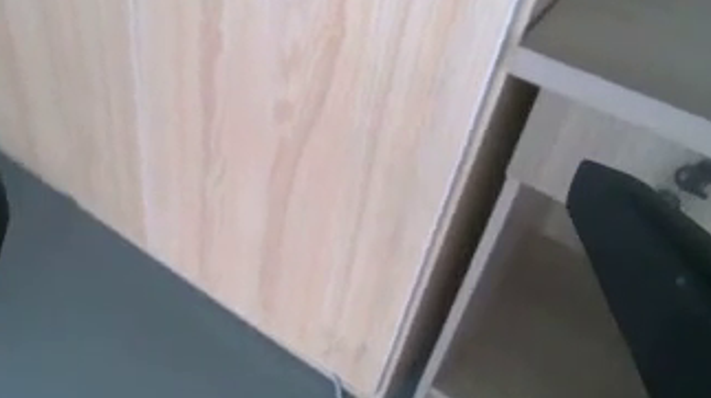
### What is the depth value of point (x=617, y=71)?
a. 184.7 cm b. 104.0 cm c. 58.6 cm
c.

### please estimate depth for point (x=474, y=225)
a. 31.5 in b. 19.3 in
a.

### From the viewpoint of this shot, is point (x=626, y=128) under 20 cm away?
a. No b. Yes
a.

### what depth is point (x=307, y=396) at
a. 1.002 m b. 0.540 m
a.

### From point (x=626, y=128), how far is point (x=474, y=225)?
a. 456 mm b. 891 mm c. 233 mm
c.

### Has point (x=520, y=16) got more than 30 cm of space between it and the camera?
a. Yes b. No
a.

